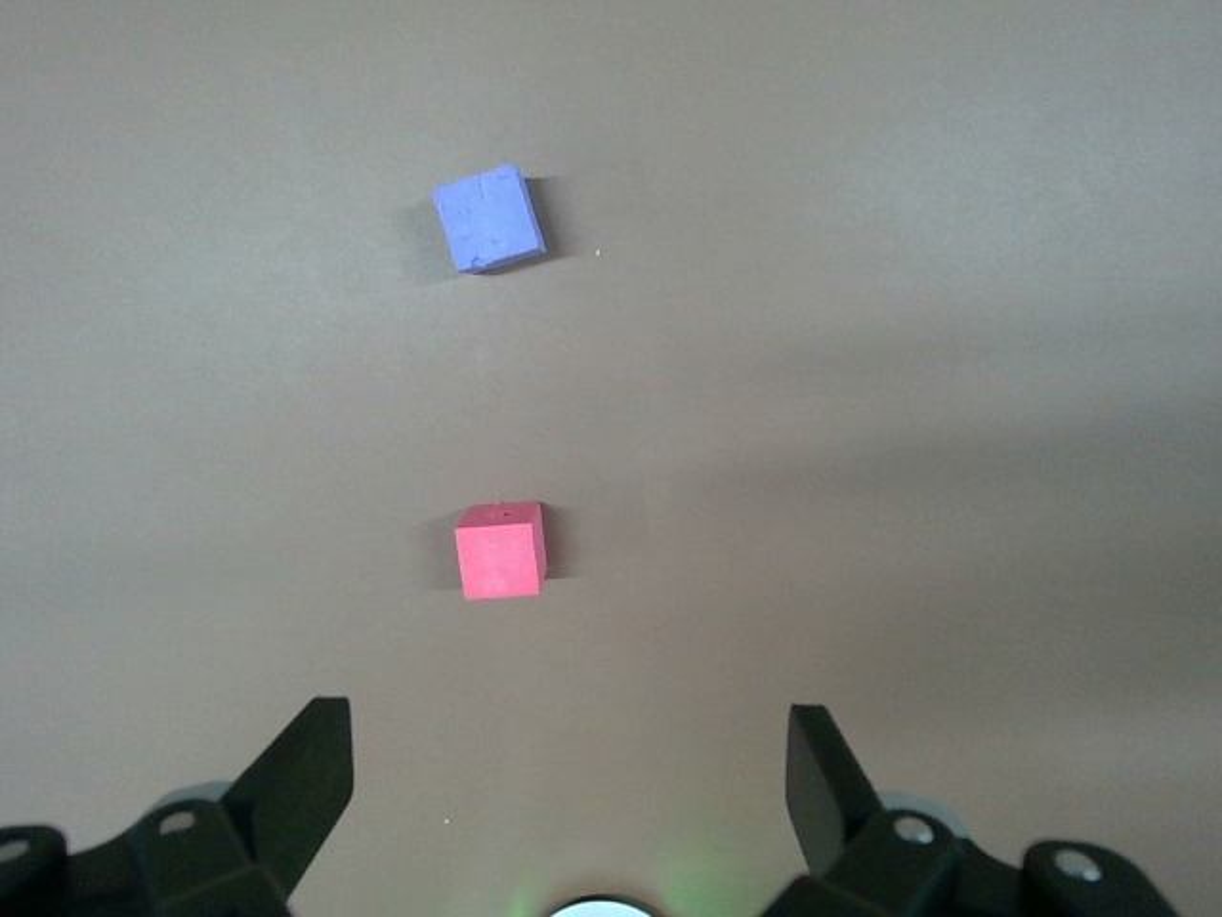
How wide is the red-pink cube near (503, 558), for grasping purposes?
6.5 cm.

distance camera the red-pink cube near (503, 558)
57.1 cm.

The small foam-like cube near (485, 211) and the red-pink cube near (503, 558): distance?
25.5 cm.

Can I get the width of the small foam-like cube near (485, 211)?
6.4 cm.

